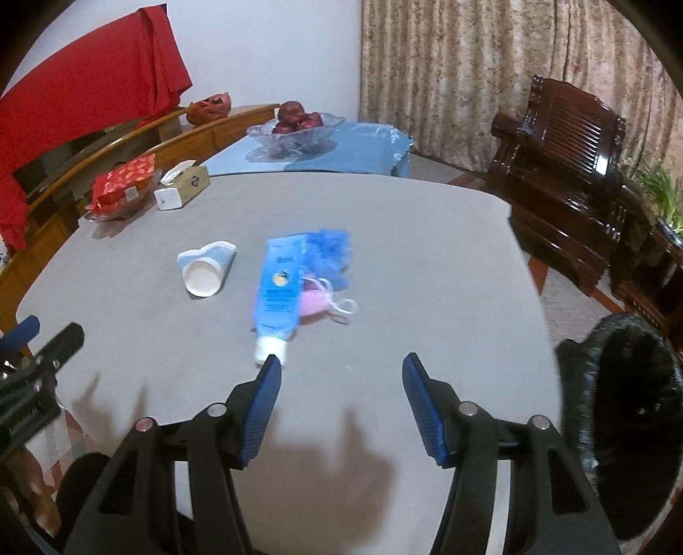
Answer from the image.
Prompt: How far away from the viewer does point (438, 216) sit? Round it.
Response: Roughly 40cm.

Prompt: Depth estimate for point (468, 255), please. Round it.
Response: Roughly 33cm.

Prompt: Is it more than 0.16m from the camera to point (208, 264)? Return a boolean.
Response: True

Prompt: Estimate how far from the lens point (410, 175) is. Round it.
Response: Roughly 171cm.

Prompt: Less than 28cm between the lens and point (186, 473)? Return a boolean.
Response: True

